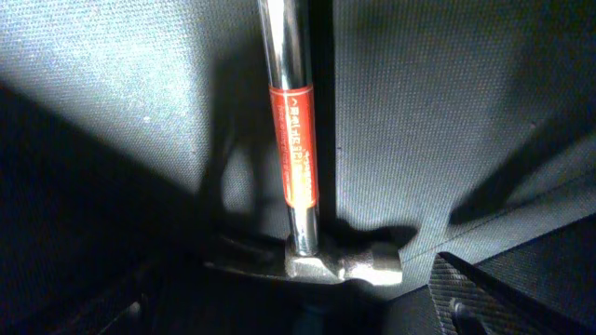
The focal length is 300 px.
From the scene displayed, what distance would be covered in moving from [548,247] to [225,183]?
0.362 feet

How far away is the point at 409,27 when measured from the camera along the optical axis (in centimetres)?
6.6

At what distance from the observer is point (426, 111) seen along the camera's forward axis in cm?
7.9

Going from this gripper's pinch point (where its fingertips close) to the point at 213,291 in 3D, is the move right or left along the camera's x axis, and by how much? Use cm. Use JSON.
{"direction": "left", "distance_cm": 3.2}

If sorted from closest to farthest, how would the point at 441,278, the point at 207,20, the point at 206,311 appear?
the point at 207,20
the point at 441,278
the point at 206,311

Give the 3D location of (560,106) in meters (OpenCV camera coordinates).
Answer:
(0.067, -0.015, 0.075)

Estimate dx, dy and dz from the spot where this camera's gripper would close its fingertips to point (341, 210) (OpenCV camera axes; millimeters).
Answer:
(16, -19, 10)

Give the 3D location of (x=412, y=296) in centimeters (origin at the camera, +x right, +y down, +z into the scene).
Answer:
(5.1, 5.7, 13.0)

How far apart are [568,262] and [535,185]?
0.03 meters

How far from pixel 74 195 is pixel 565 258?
0.17 m

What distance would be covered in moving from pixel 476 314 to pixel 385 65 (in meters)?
0.07

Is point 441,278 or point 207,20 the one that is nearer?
point 207,20

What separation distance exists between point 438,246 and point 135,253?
0.11 metres

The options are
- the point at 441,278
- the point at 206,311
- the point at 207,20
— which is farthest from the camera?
the point at 206,311

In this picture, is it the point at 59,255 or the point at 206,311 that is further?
the point at 206,311

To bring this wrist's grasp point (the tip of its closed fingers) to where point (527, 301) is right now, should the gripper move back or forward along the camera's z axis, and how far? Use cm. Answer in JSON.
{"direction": "back", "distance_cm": 3.2}

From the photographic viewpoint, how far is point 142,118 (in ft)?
0.28

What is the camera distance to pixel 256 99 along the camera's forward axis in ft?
0.26

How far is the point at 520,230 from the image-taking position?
4.09 inches

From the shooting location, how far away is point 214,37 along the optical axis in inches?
2.78

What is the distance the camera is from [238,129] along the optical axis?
8.6cm

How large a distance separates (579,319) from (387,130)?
0.248 ft

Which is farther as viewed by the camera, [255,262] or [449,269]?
[255,262]

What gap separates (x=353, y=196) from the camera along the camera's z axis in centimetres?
10.0

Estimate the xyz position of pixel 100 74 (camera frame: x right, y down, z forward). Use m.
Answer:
(-0.051, -0.024, 0.079)

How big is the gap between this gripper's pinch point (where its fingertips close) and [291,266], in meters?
0.01

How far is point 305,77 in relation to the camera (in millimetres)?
69
